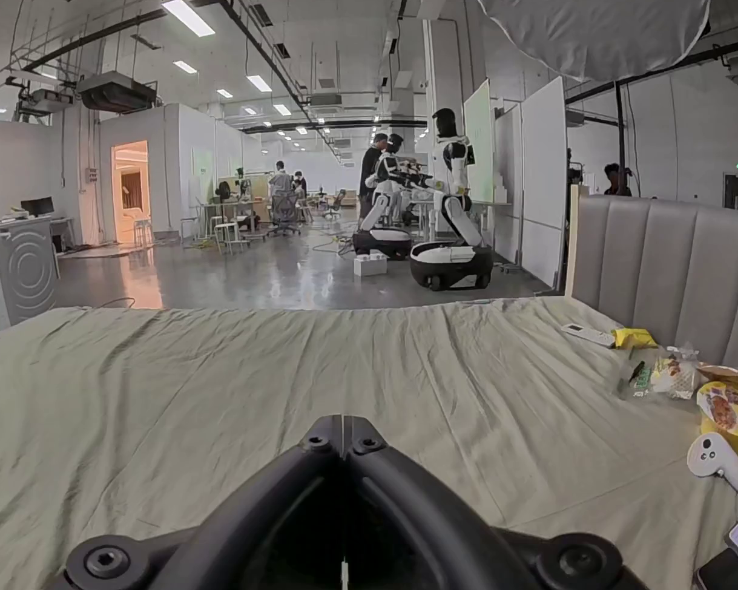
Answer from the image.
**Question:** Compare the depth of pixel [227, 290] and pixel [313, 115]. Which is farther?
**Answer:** Pixel [313, 115].

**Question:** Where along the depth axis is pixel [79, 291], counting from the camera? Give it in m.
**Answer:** 3.07 meters.

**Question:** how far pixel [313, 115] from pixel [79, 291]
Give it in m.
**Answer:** 5.85 meters.

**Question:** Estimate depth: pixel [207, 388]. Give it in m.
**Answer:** 0.59 meters.

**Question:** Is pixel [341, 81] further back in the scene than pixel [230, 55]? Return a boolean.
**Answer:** True

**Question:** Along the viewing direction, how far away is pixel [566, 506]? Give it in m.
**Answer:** 0.32 meters.

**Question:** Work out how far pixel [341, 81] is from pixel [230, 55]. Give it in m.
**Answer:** 2.52 meters.

